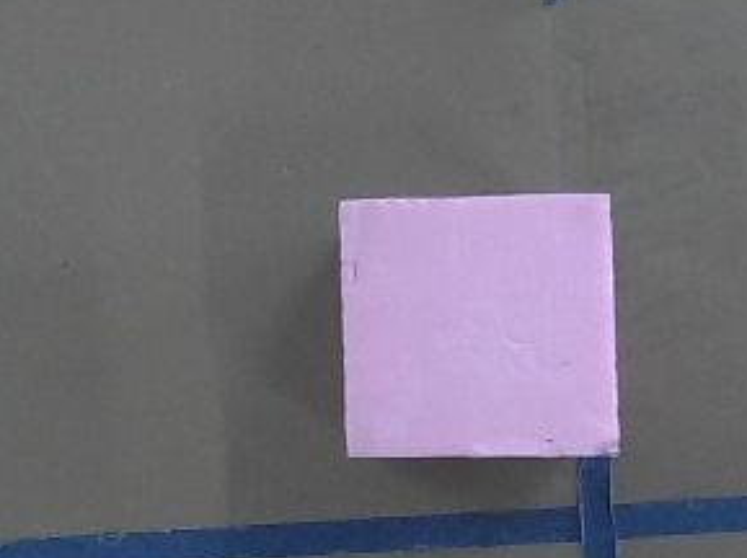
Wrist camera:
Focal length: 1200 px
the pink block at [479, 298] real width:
6 centimeters
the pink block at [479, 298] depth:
27 centimeters
